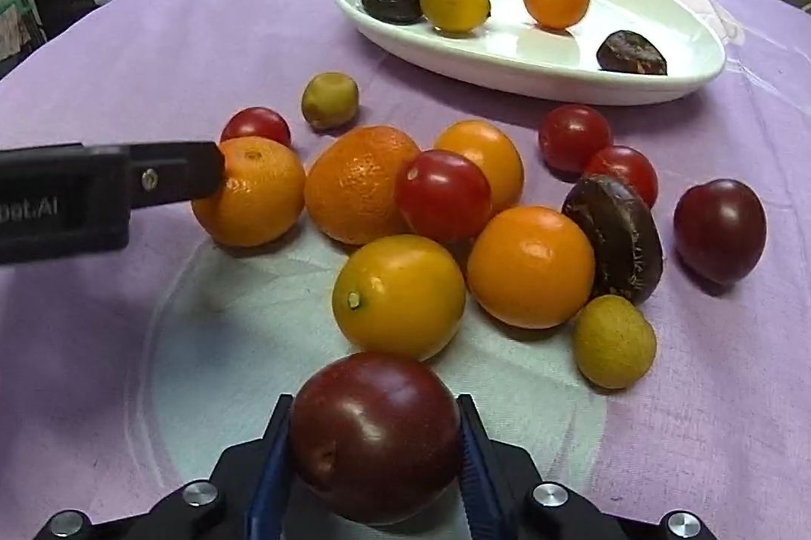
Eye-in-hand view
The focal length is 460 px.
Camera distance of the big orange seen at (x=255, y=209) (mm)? 152 millimeters
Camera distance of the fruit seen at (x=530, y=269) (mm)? 123 millimeters
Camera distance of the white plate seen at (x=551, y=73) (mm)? 167 millimeters
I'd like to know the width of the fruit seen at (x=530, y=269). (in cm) 4 centimeters
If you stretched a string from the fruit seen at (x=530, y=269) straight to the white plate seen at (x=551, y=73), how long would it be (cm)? 10 centimeters
